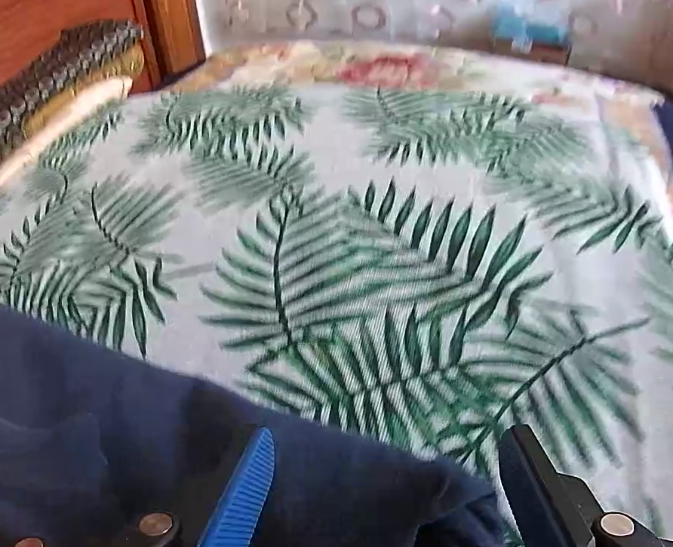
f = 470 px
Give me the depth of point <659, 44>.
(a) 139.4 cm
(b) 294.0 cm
a
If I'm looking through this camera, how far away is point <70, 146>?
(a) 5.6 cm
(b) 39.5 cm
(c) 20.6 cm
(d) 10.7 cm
b
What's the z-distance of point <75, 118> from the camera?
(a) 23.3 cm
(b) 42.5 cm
b
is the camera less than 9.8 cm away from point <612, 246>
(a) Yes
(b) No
b
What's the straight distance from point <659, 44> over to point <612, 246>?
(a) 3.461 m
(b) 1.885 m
b
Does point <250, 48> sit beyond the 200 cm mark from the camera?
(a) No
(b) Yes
a
